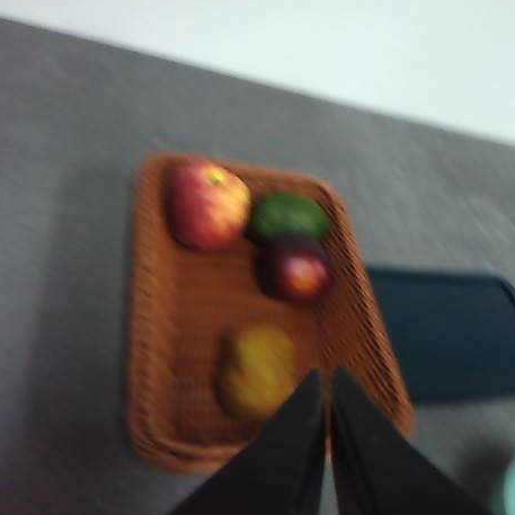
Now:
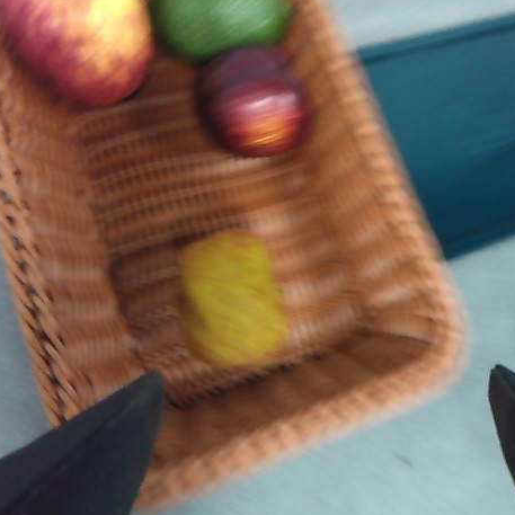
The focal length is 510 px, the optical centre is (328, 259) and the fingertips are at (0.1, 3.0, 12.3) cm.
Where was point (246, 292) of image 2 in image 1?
[275, 356]
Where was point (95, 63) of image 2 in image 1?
[216, 221]
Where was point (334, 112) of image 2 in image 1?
[346, 279]
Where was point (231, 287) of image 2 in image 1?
[266, 352]
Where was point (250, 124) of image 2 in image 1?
[293, 274]
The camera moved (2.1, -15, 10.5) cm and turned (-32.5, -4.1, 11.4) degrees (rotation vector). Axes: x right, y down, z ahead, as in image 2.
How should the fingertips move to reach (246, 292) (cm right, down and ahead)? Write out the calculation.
In image 1: (275, 356)
Lens distortion: small
With the camera's turn undone = (275, 356) rotated by (32.5, 4.1, -11.4) degrees = (301, 63)
Disparity in y = 63 - 292 = -229 px
Pixels from centre = 63 - 259 = -196 px
Depth = (focal length · move down - pixels from centre · move ahead) / disparity = (510 · (-15) - (-196) · 10.5) / (-229) = (-7650 - (-2058)) / (-229) = -5592 / (-229) = 24.4 cm
Right of the camera = (x - centre x) · depth / focal length = (246 - 328) · 24.4 / 510 = -3.9 cm
Down from the camera = (y - centre y) · depth / focal length = (292 - 259) · 24.4 / 510 = 1.6 cm
Offset = (right, down, depth) - fingertips = (-3.9, 1.6, 24.4) - (0.1, 3.0, 12.3) = (-4.0, -1.4, 12.1) cm
Would closing now pinch that exact spot? no
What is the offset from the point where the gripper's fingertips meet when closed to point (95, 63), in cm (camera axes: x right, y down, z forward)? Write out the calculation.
In image 1: (216, 221)
Lens distortion: small
With the camera's turn undone = (216, 221) rotated by (32.5, 4.1, -11.4) degrees = (194, -88)
Disparity in y = -88 - 63 = -151 px
Pixels from centre = -88 - 259 = -347 px
Depth = (focal length · move down - pixels from centre · move ahead) / disparity = (510 · (-15) - (-347) · 10.5) / (-151) = (-7650 - (-3643.5)) / (-151) = -4006.5 / (-151) = 26.5 cm
Right of the camera = (x - centre x) · depth / focal length = (95 - 328) · 26.5 / 510 = -12.1 cm
Down from the camera = (y - centre y) · depth / focal length = (63 - 259) · 26.5 / 510 = -10.2 cm
Offset = (right, down, depth) - fingertips = (-12.1, -10.2, 26.5) - (0.1, 3.0, 12.3) = (-12.2, -13.2, 14.2) cm
Would closing now pinch that exact spot? no
